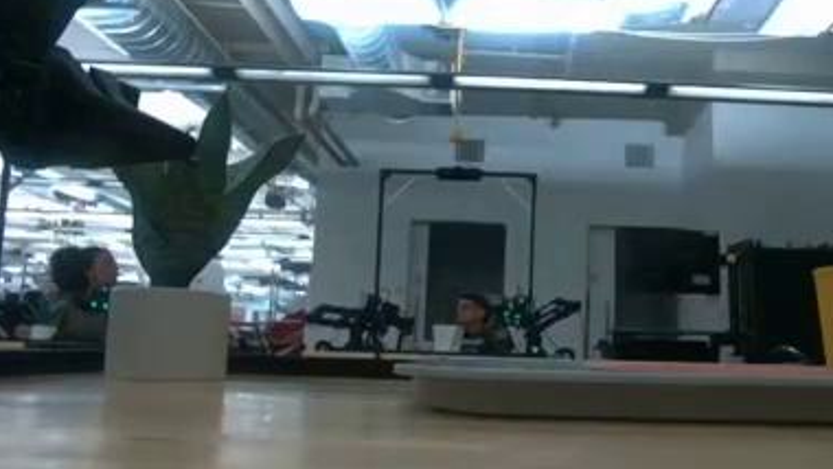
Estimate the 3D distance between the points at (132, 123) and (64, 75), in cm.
3.8
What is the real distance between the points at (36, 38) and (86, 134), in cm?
7.1
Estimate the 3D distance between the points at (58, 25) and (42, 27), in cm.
1.2
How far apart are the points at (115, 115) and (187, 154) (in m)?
0.040
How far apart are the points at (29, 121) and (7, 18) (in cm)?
6.0
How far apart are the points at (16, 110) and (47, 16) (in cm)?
7.2
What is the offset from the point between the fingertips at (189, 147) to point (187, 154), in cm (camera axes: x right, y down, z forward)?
0.0, 0.4, -0.3
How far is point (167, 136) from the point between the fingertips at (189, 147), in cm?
1.3
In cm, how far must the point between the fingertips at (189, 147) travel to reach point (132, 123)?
3.0
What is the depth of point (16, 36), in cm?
38.9
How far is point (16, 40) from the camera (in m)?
0.391
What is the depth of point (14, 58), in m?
0.362
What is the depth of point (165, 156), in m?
0.400
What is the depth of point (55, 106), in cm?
37.9
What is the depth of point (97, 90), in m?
0.406
